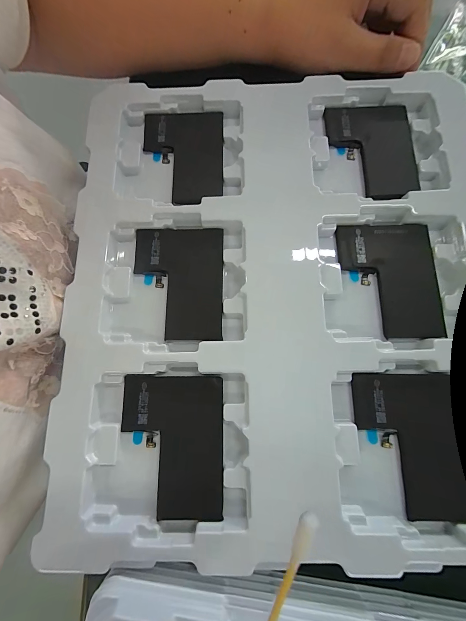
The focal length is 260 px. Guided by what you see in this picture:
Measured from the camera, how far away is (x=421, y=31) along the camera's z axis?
183mm

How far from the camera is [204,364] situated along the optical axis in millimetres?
154

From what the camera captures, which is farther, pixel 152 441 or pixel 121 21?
pixel 121 21

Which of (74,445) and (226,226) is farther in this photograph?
(226,226)

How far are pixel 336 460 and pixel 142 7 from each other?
325 mm

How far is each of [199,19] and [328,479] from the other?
319mm

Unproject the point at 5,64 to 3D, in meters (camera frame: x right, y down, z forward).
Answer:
(-0.149, -0.161, 0.169)

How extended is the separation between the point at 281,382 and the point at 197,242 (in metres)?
0.109

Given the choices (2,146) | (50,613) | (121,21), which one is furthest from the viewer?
(50,613)

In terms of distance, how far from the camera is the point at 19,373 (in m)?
0.144

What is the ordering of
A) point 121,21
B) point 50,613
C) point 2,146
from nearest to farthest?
point 2,146, point 121,21, point 50,613

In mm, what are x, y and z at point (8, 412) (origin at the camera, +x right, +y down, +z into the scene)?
(-119, 54, 137)

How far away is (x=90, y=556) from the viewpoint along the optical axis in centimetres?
13.5

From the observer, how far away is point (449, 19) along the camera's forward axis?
227 millimetres

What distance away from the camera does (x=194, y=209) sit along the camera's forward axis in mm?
175

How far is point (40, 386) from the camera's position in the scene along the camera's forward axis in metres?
0.167

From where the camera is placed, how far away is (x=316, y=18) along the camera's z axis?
180mm

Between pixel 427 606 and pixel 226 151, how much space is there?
0.311 m

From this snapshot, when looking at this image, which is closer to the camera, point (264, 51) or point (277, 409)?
point (277, 409)

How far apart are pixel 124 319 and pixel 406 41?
28.4 centimetres

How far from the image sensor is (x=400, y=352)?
152 mm

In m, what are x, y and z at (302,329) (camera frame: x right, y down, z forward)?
(0.043, 0.012, 0.159)

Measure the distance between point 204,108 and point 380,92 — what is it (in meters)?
0.133
